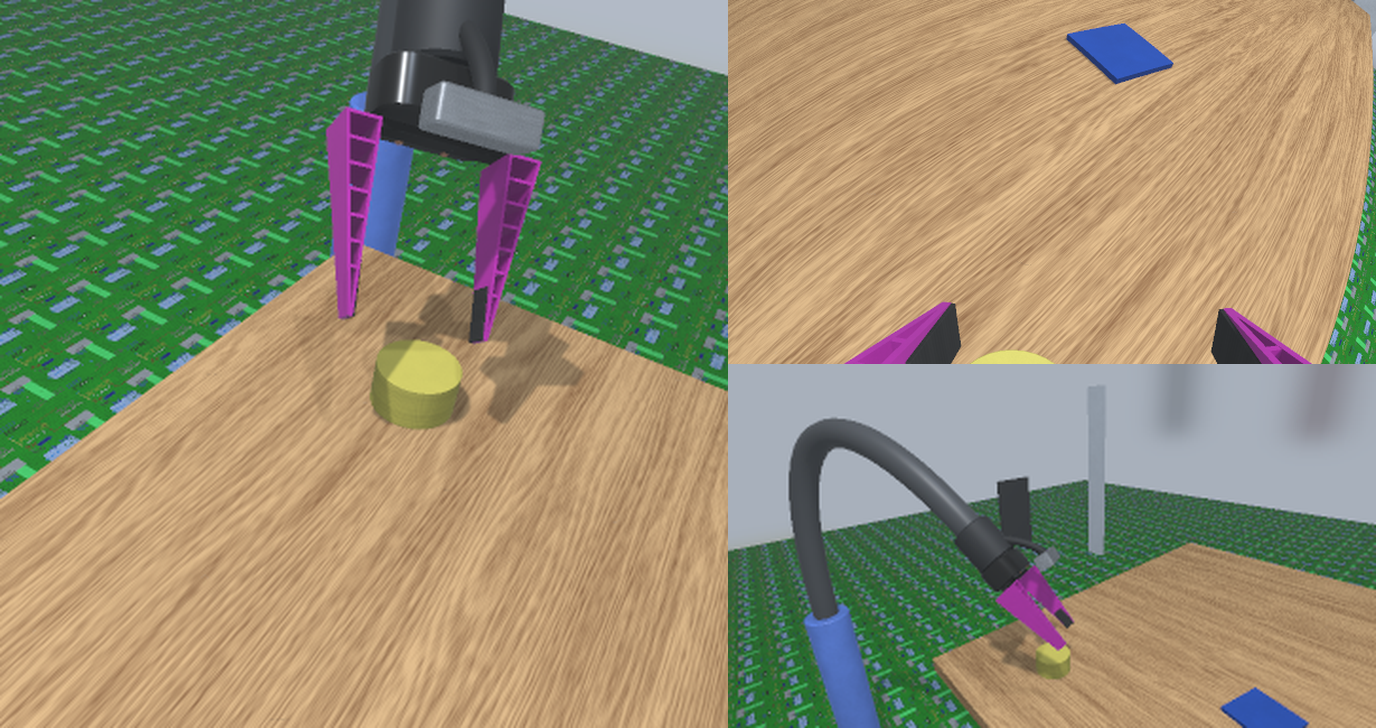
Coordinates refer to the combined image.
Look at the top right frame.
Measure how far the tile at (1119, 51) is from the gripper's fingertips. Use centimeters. 29.9 centimetres
